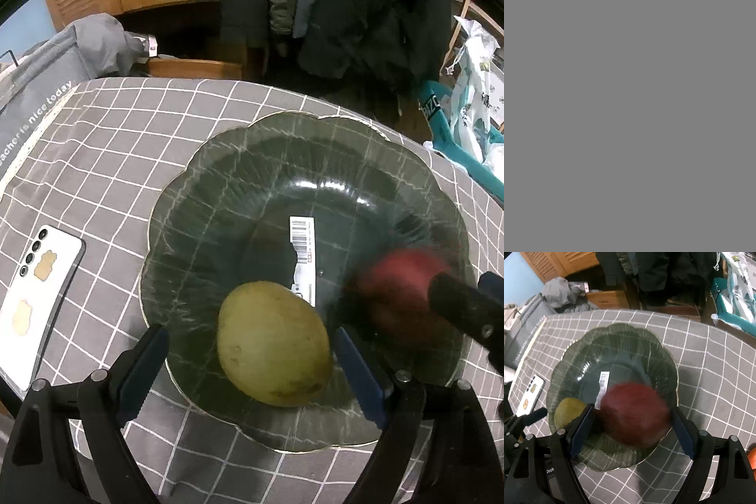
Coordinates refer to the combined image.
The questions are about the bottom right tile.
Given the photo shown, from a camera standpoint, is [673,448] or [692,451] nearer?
[692,451]

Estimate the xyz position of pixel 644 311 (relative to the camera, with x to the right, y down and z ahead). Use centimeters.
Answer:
(3.2, -14.8, 23.7)

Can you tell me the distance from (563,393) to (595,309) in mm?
743

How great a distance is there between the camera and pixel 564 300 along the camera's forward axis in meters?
0.516

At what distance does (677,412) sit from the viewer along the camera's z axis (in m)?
0.097

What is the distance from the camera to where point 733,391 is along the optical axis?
14.4cm

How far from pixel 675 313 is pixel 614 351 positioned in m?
0.459

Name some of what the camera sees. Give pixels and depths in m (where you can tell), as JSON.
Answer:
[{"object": "white phone", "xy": [531, 395], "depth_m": 0.260}, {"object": "teal box", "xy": [749, 329]}, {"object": "big dark red fruit", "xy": [634, 412]}, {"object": "dark green scalloped glass plate", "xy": [617, 329]}, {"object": "yellow-green fruit", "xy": [568, 412], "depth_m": 0.156}]

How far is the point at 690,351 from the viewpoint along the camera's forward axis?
7.27 inches

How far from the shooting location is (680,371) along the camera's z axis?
181 millimetres

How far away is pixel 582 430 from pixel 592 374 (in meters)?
0.169

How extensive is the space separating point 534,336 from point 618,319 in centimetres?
38.7

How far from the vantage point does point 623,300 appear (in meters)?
0.615

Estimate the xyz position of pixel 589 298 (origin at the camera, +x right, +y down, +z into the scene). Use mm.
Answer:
(-294, -568, 686)

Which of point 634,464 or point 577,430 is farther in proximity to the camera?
point 634,464

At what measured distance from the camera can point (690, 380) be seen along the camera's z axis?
0.165m

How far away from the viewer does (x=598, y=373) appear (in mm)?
238

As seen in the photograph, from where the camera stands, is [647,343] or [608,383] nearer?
[647,343]
